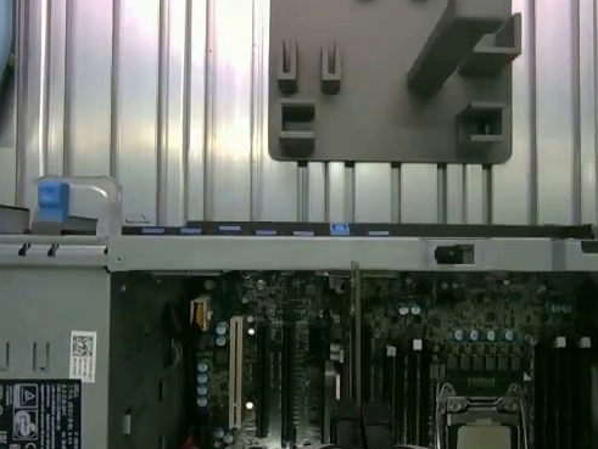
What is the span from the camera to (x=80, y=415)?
24.4cm

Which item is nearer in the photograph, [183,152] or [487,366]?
[487,366]

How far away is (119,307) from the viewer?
0.259 meters

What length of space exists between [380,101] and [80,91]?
254 millimetres

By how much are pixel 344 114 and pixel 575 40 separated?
21.7 cm

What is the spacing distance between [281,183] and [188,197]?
0.080 m

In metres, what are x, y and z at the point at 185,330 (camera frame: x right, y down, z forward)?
(-0.078, 0.074, 0.338)

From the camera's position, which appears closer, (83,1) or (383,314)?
(383,314)

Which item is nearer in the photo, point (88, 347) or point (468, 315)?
point (88, 347)

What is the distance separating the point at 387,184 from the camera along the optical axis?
0.409m

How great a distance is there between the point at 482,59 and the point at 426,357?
0.242m

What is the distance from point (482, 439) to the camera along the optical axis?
37.0cm

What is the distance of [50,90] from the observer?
0.423 metres

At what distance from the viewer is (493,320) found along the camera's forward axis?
382 millimetres

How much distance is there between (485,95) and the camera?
40.4 centimetres

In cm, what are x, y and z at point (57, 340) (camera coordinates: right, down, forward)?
(-12.0, 5.8, 24.5)

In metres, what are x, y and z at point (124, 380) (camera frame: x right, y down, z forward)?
(-0.095, 0.085, 0.266)

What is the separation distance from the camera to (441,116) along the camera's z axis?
40.5 cm

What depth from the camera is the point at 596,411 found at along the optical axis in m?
0.371

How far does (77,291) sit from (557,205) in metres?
0.372

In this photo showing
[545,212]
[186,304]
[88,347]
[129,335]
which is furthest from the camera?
[545,212]

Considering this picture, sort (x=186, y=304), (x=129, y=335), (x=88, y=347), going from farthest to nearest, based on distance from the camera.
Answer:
1. (x=186, y=304)
2. (x=129, y=335)
3. (x=88, y=347)

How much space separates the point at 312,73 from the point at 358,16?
0.063 m
